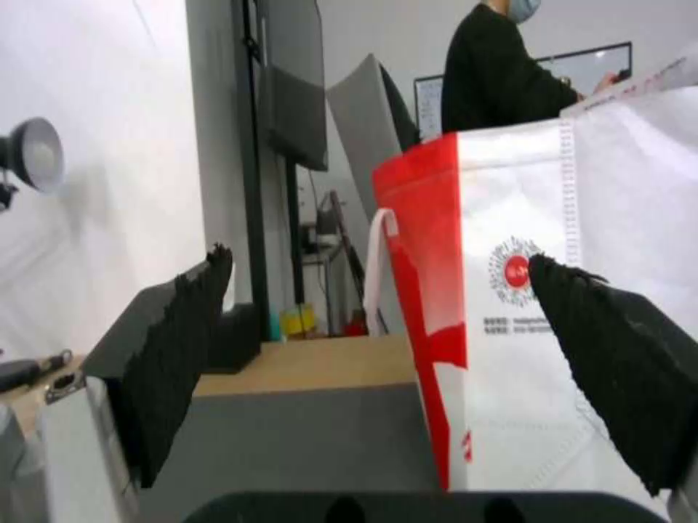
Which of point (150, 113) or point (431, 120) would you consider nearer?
point (150, 113)

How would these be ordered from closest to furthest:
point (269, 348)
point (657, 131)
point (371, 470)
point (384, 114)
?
point (657, 131), point (371, 470), point (269, 348), point (384, 114)

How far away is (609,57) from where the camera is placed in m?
2.55

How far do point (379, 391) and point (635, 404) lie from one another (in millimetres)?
567

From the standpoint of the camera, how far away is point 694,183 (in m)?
0.26

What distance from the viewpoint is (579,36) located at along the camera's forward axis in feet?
8.73

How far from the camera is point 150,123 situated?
36.42 inches

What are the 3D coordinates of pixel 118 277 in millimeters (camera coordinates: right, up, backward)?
(-634, -31, -967)

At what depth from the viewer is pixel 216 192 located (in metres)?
1.00

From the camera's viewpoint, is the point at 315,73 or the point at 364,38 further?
the point at 364,38

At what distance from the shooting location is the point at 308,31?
52.75 inches

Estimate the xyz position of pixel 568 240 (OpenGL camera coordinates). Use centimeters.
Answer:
(18.7, 1.4, -29.7)

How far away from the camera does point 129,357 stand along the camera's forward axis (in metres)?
0.07

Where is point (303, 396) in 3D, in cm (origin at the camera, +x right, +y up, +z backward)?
(-8.1, -18.1, -63.4)

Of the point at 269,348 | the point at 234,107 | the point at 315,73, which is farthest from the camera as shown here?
the point at 315,73

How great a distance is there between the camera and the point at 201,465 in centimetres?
48.7

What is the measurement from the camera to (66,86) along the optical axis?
3.080ft

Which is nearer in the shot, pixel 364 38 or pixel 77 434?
pixel 77 434

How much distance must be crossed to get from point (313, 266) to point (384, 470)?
5.507 ft

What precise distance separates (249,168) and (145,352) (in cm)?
100.4

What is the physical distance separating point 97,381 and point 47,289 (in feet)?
4.02

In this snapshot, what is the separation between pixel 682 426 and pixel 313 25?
5.123 feet

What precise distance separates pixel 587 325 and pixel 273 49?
2.987 ft
